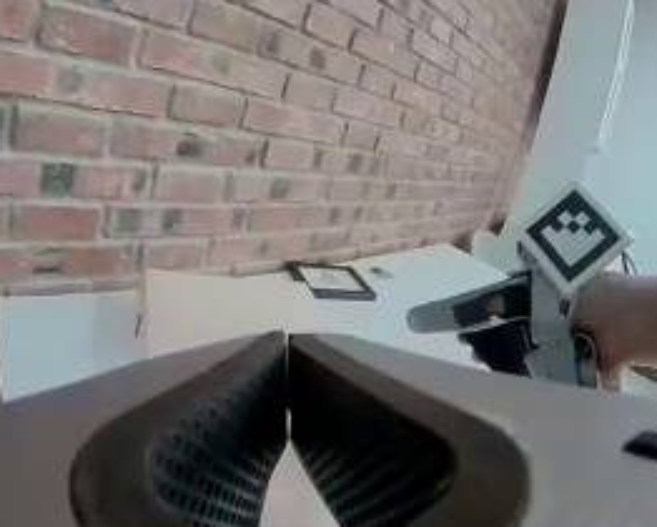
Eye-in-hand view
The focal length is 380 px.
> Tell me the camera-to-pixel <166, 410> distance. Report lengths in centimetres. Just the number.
7.5
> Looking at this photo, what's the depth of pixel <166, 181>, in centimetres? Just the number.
48.6
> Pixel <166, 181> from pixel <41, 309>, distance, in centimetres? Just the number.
24.1
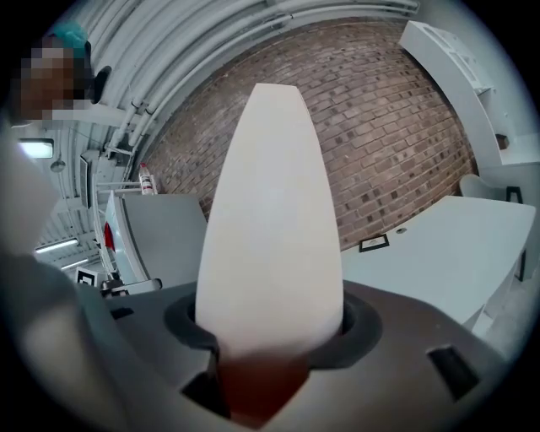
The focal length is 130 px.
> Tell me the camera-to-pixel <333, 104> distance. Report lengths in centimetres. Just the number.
56.5
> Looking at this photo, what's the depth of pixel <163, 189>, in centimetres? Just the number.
108.7
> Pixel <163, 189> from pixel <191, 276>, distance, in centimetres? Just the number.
103.1
